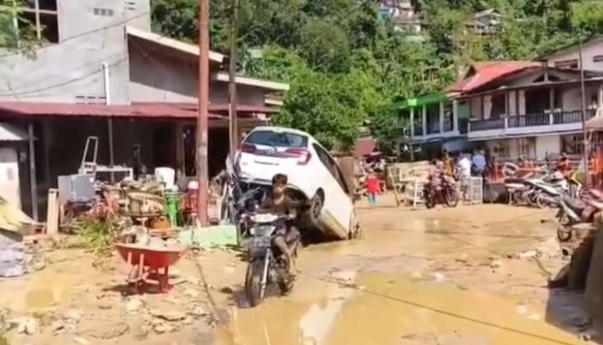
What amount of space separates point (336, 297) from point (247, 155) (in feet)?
15.2

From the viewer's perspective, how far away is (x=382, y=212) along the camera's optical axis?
75.7ft

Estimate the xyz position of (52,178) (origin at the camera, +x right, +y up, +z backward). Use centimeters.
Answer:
(-588, -15, -1772)

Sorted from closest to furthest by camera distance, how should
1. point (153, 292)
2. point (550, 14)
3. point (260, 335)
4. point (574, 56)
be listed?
point (260, 335) → point (153, 292) → point (574, 56) → point (550, 14)

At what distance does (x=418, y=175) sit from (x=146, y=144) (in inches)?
579

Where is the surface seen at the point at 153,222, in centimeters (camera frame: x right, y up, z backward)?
(-287, -96, -1459)

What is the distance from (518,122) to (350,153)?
397 inches

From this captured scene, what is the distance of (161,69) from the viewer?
66.0 feet

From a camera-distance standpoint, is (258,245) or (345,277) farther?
(345,277)

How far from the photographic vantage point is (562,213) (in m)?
13.0

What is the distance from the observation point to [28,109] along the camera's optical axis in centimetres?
1594

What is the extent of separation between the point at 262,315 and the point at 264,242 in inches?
34.4

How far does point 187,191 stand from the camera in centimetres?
1647

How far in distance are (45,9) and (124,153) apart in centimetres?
391

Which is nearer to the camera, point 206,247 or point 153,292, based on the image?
point 153,292

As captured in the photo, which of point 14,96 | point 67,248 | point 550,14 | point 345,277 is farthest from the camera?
point 550,14

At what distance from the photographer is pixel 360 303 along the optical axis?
9227mm

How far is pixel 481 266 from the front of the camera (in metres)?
11.6

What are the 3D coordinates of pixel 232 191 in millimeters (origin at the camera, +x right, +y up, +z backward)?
(-1312, -350, -14227)

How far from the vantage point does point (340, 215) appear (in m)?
15.0

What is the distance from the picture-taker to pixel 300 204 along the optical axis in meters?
10.3

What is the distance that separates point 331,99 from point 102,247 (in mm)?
20355

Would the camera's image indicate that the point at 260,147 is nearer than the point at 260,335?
No
